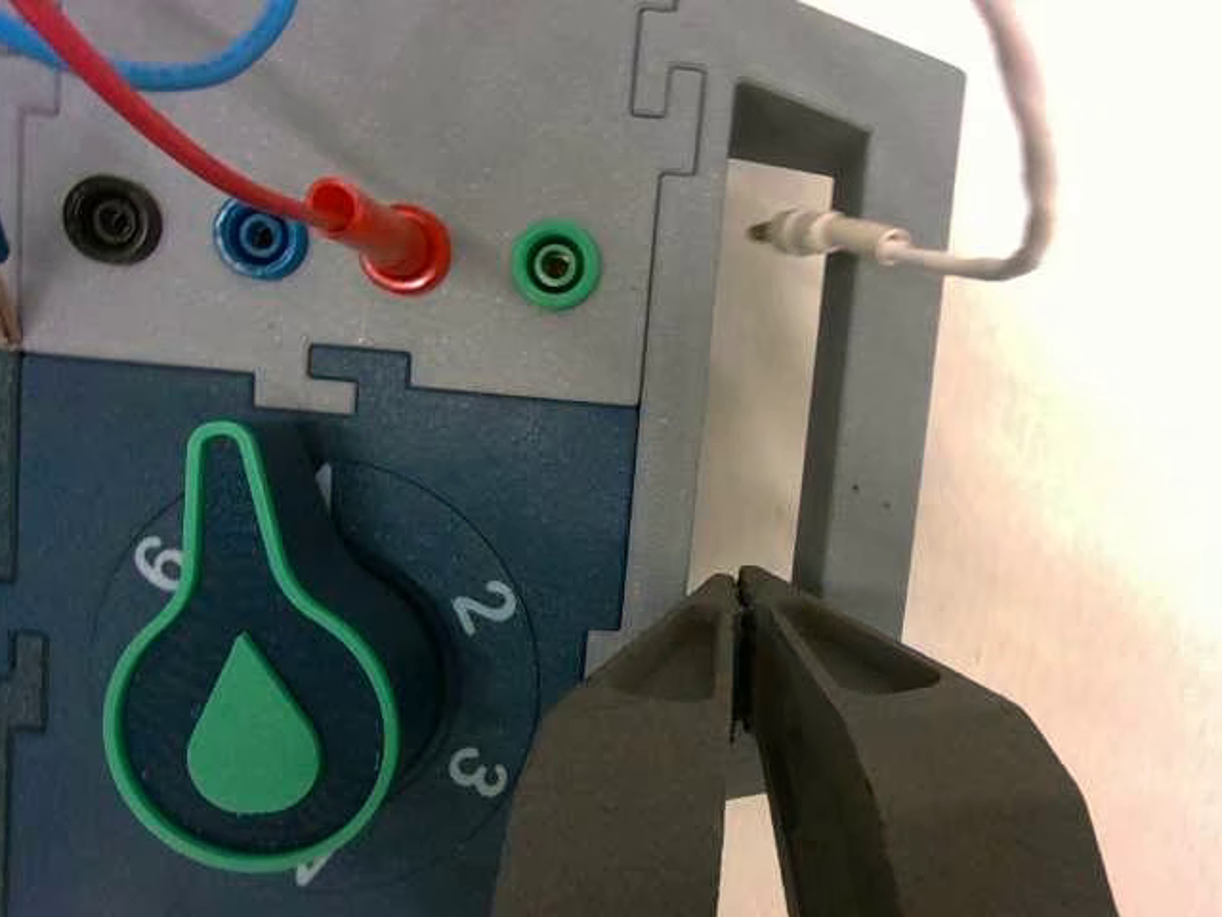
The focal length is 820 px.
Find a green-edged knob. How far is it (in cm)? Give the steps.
Pixel: (254, 734)
Endpoints: (219, 866), (332, 525)
Apparent size = √((332 − 219)² + (866 − 525)²) = 359 px
Actual size ≈ 4.7 cm
Distance from the camera = focal length × actual size / apparent size = 820 × 4.7 / 359 = 10.7 cm
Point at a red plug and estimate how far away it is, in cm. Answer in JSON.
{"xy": [386, 237], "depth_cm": 10.9}
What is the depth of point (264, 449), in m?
0.107
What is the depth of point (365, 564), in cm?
12.3
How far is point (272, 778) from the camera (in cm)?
10.6
